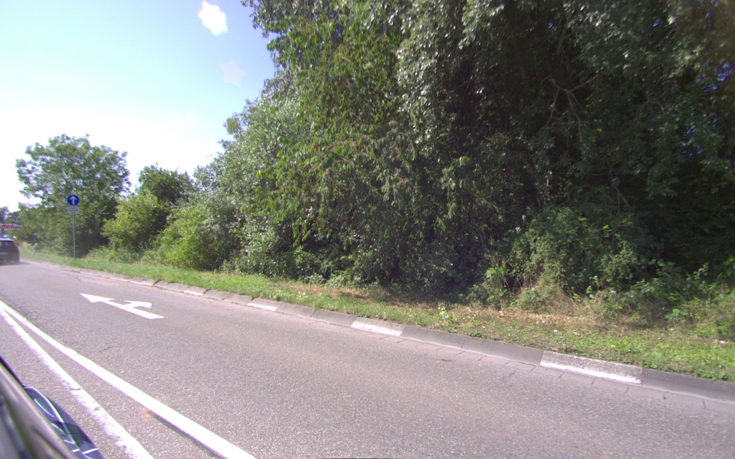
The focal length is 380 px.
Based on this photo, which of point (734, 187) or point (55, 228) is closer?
point (734, 187)

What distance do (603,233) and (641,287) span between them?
1.77 m

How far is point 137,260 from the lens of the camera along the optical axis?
20554mm

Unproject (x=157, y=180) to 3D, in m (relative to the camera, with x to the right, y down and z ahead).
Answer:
(-19.70, -4.50, 36.79)

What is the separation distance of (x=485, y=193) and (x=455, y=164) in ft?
3.21

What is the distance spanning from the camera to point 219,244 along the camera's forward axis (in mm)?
15894

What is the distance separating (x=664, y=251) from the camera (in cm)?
891

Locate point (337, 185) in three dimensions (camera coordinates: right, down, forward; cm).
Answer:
(-55, -96, 881)

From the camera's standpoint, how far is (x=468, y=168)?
9800 mm

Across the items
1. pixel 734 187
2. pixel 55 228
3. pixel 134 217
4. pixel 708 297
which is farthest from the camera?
pixel 55 228

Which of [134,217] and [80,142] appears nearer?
[134,217]

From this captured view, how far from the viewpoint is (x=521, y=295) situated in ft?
27.4

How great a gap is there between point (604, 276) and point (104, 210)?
33.0 m

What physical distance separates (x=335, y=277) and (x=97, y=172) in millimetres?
31443

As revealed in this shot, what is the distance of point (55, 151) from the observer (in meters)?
31.9

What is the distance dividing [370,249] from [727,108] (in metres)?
9.04

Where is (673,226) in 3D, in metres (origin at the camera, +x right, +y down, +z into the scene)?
(8.13, -0.05, 9.97)

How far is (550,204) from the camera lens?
9151 millimetres

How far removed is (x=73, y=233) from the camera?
28.6 metres

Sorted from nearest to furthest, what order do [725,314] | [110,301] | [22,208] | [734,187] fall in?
[725,314] < [110,301] < [734,187] < [22,208]

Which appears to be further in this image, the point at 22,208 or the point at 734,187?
the point at 22,208

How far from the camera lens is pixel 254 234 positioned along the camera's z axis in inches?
488

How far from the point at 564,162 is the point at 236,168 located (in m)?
11.1
